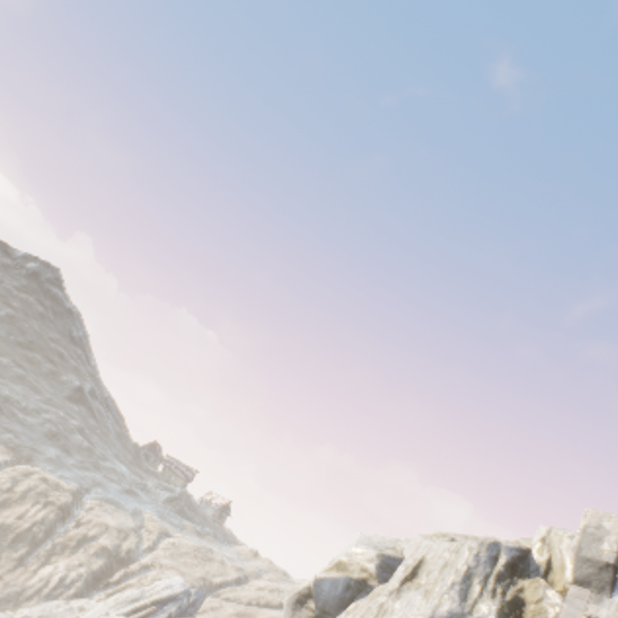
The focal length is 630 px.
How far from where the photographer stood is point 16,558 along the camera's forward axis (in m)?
50.5

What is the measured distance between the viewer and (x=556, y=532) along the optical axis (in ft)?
103

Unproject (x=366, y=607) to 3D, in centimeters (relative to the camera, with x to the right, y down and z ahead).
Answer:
(279, 1553, 3193)

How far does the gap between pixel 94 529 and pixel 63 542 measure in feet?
18.3

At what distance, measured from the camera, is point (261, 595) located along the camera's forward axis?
63450 mm

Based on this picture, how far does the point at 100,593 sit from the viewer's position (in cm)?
5111

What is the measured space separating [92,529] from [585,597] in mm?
50453

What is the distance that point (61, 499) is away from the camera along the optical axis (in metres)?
62.8

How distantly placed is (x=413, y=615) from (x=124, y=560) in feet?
133

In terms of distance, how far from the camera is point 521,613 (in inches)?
1080

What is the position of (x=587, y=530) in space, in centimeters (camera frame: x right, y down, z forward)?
(1039, 861, 2498)

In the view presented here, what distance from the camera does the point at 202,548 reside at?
72.5 metres

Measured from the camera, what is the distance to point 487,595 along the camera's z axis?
91.1ft

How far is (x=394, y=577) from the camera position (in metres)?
32.9

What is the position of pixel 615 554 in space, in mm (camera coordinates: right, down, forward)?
(10855, 9029, 23794)

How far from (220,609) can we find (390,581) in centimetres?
2908
